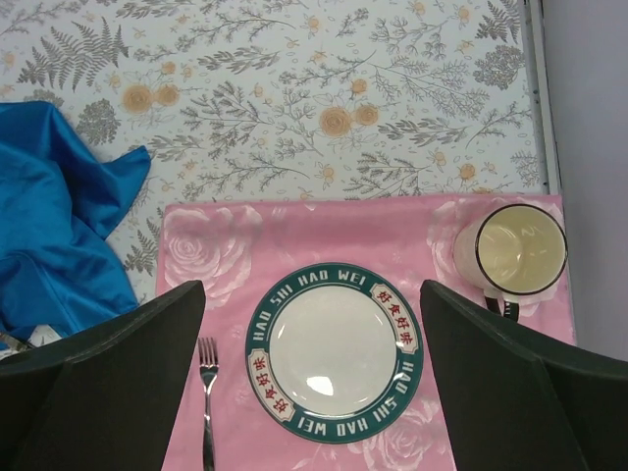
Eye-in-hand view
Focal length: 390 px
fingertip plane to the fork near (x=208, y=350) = 0.112 m
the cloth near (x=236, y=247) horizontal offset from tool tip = 0.093 m left
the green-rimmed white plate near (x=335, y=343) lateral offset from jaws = 0.025 m right
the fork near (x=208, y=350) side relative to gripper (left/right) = Left
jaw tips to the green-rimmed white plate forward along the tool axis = 0.116 m
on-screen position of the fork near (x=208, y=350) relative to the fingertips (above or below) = Below
